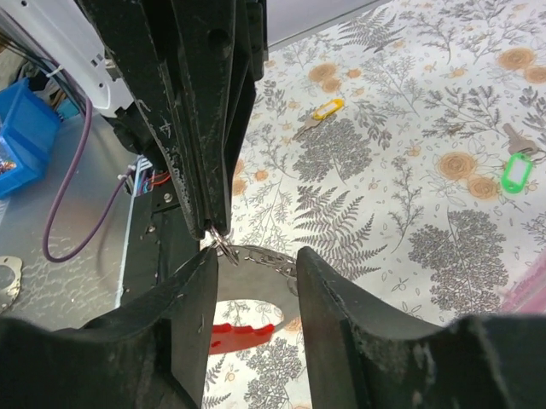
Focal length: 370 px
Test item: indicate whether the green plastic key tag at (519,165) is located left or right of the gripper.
right
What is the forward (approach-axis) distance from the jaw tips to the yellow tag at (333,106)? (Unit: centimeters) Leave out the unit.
38.8
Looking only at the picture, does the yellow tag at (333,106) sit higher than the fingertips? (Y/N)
Y
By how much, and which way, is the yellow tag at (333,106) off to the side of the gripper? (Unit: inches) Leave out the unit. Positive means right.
4.4
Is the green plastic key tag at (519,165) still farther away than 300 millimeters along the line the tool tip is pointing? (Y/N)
N
